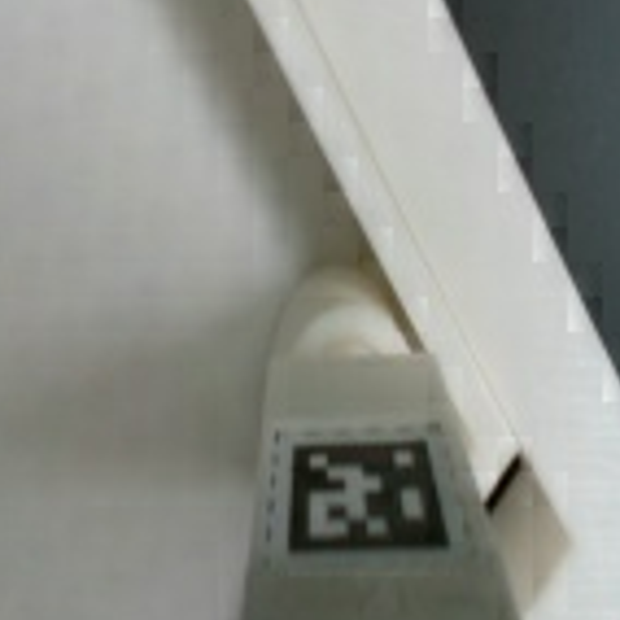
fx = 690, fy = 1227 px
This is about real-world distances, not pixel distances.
Operator: Please determine how far apart the spot at 539,617 and the spot at 495,181 are.
Robot: Approx. 5.5 cm.
Operator: The spot at 124,67 — depth?
Robot: Approx. 15.4 cm.
Operator: Guess how far the spot at 526,499 is from the lens.
Robot: Approx. 14.9 cm.
Operator: Measure how far the spot at 128,15 and the spot at 41,37 are from each other.
Robot: Approx. 1.9 cm.
Operator: What's the distance to the spot at 495,181 from the camera position?
Robot: Approx. 13.7 cm.
